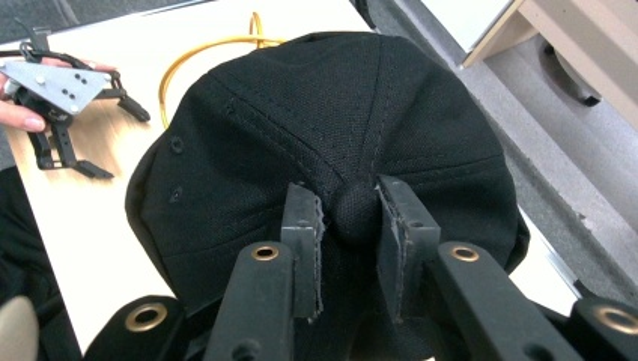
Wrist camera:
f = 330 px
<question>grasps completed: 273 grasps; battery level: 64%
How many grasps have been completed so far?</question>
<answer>273 grasps have been completed.</answer>
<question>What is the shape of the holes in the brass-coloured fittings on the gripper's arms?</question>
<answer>The holes are round.</answer>
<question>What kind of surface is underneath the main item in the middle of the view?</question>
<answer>It is a light-coloured, wood-look tabletop.</answer>
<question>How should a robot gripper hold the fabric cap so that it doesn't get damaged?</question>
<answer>Gently, without crushing or tearing it</answer>
<question>I'd like to know the distance between the spot at pixel (354,209) and pixel (464,251). Answer in millimeters.</question>
<answer>31 mm</answer>
<question>Find the depth of the spot at pixel (354,209). Answer in millimeters.</question>
<answer>93 mm</answer>
